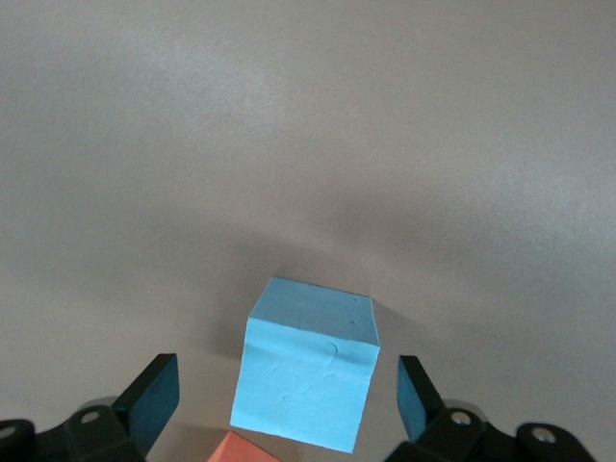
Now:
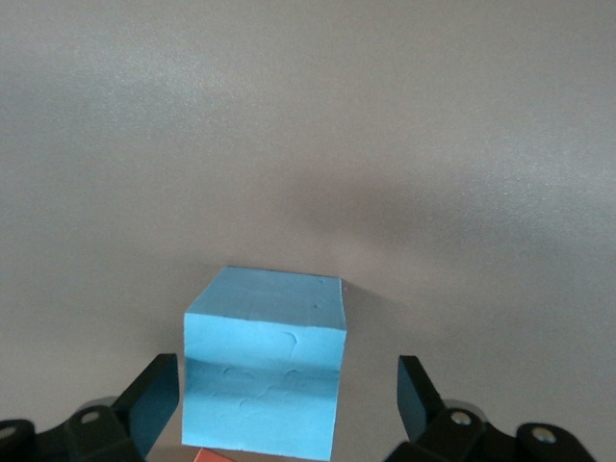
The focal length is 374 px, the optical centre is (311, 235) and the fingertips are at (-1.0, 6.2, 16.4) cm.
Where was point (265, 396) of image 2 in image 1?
[305, 393]
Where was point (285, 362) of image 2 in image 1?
[325, 367]
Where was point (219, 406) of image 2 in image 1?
[266, 397]
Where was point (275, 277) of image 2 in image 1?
[317, 292]
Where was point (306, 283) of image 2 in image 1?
[343, 300]
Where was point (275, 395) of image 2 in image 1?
[314, 393]
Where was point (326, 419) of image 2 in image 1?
[354, 418]
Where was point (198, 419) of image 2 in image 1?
[247, 406]
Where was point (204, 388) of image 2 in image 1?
[255, 381]
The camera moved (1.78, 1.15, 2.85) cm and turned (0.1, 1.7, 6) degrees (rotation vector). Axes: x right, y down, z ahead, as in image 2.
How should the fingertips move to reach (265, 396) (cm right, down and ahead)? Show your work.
Same point in image 1: (305, 393)
Lens distortion: small
Without the rotation = (305, 393) rotated by (-0.1, -1.7, -6) degrees = (311, 394)
Parallax in x = 311 - 265 = 46 px
Pixels from centre = 311 - 311 = 0 px
Depth = (focal length * move right - pixels from centre * move ahead) / parallax = (374 * 1.78 - 0 * 2.85) / 46 = (665.72 - 0) / 46 = 665.72 / 46 = 14.5 cm
Right of the camera = (x - centre x) * depth / focal length = (265 - 311) * 14.5 / 374 = -1.8 cm
Down from the camera = (y - centre y) * depth / focal length = (396 - 235) * 14.5 / 374 = 6.2 cm
Offset = (right, down, depth) - fingertips = (-1.8, 6.2, 14.5) - (-1.0, 6.2, 16.4) = (-0.8, 0.0, -1.9) cm
Between the fingers? yes
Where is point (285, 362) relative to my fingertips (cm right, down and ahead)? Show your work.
Same point in image 1: (325, 367)
Lens distortion: small
Without the rotation = (325, 367) rotated by (-0.1, -1.7, -6) degrees = (328, 366)
Parallax in x = 328 - 285 = 43 px
Pixels from centre = 328 - 311 = 17 px
Depth = (focal length * move right - pixels from centre * move ahead) / parallax = (374 * 1.78 - 17 * 2.85) / 43 = (665.72 - 48.45) / 43 = 617.27 / 43 = 14.4 cm
Right of the camera = (x - centre x) * depth / focal length = (285 - 311) * 14.4 / 374 = -1.0 cm
Down from the camera = (y - centre y) * depth / focal length = (362 - 235) * 14.4 / 374 = 4.9 cm
Offset = (right, down, depth) - fingertips = (-1.0, 4.9, 14.4) - (-1.0, 6.2, 16.4) = (0.0, -1.3, -2.0) cm
Between the fingers? maybe
